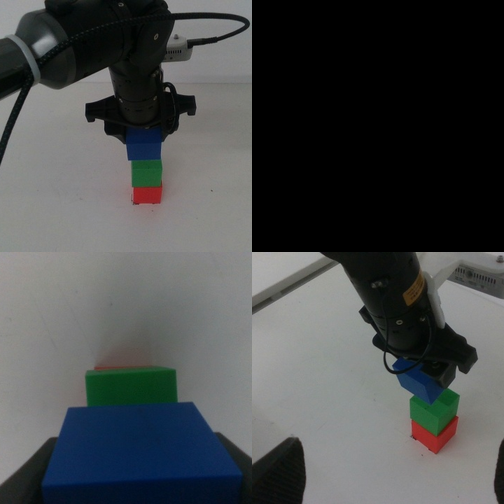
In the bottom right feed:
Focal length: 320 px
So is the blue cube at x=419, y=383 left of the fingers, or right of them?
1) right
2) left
1) right

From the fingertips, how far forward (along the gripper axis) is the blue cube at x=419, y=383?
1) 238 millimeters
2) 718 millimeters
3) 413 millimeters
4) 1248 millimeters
1) 238 millimeters

